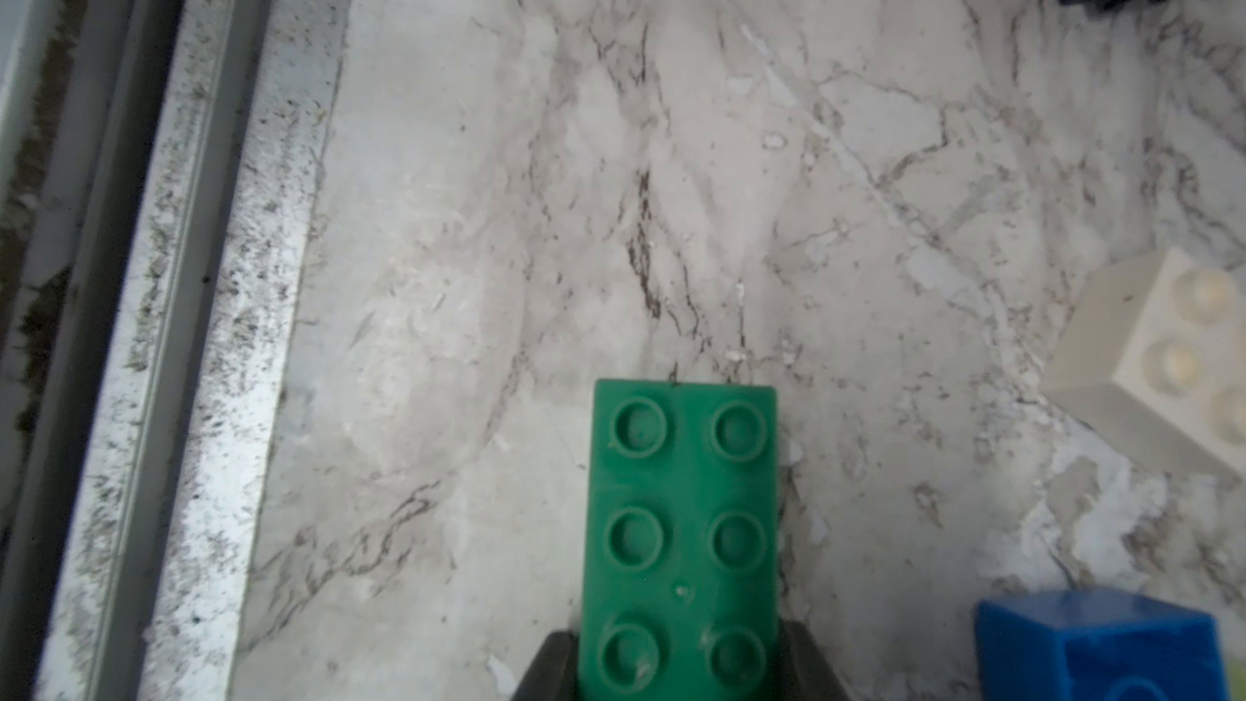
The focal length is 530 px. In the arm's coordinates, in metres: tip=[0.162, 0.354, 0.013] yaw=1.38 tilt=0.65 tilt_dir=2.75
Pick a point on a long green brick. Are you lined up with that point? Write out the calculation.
Long green brick: at (683, 496)
Going straight down, the gripper lands at: (664, 662)
Error right in the image ≈ 0.001 m
Error up in the image ≈ 0.028 m
Image right, in the arm's axes = (cos(yaw), sin(yaw)) = (cos(1.38), sin(1.38)) = (0.190, 0.982)
Image up, in the arm's axes = (-sin(yaw), cos(yaw)) = (-0.982, 0.190)
Move = error right × image right + error up × image up = 0.001 × (0.190, 0.982) + 0.028 × (-0.982, 0.190) = (-0.027, 0.006) m
Goal = tip + move = (0.162, 0.354) + (-0.027, 0.006) = (0.135, 0.360) m
Length of the move = √((-0.027)² + 0.006²) = 0.028 m
Lined up (within 0.02 m)? 0.028 ≥ 0.02, so no
